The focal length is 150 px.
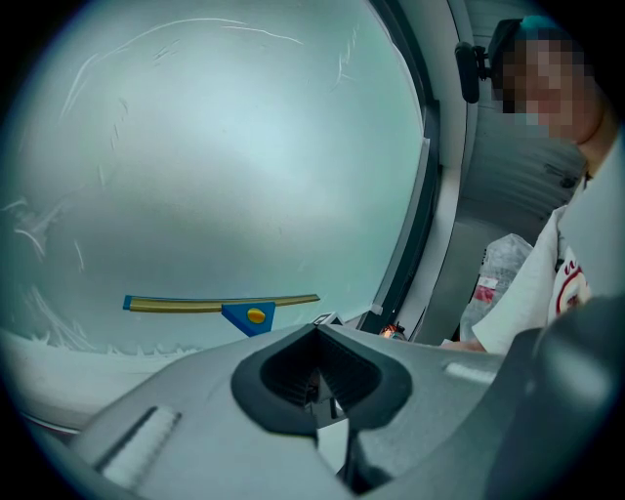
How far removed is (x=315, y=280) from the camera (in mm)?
346

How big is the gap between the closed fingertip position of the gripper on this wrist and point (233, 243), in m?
0.15

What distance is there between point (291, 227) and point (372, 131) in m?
0.36

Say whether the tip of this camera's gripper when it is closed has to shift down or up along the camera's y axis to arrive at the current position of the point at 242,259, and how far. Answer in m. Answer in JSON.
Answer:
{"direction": "up", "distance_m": 0.040}

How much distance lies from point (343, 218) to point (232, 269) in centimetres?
25.9

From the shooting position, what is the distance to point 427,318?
4.218ft

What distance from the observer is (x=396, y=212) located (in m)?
0.65

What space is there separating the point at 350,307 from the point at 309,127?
23.54 inches

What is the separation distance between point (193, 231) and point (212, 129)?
121mm

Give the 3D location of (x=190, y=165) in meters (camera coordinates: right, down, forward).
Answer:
(-0.134, -0.092, 0.119)

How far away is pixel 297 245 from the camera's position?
26.9cm

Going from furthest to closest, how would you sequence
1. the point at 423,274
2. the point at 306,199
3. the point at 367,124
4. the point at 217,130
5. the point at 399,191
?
1. the point at 423,274
2. the point at 399,191
3. the point at 367,124
4. the point at 306,199
5. the point at 217,130

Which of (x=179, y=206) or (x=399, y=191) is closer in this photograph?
(x=179, y=206)

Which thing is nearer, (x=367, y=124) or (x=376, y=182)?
(x=367, y=124)

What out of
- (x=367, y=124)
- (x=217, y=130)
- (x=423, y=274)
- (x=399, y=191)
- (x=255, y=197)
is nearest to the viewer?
(x=217, y=130)

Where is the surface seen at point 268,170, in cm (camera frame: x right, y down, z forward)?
(-6.4, -11.1, 18.4)

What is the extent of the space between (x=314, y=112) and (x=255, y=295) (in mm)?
329

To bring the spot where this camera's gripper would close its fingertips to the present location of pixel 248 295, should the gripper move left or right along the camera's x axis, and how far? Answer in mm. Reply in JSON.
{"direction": "left", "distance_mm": 116}

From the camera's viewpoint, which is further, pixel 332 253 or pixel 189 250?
pixel 332 253

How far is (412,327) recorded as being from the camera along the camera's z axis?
4.472 feet

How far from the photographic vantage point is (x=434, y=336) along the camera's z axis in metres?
1.19

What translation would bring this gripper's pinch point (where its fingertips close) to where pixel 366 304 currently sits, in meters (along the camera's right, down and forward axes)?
(0.274, 0.239, 0.637)

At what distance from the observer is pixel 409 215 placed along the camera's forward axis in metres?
0.78

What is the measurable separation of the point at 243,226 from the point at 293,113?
0.19m

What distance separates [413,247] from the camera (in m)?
0.77

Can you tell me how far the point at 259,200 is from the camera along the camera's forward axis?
19.1 centimetres

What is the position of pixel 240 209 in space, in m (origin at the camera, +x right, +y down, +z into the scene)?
(-0.096, -0.053, 0.177)
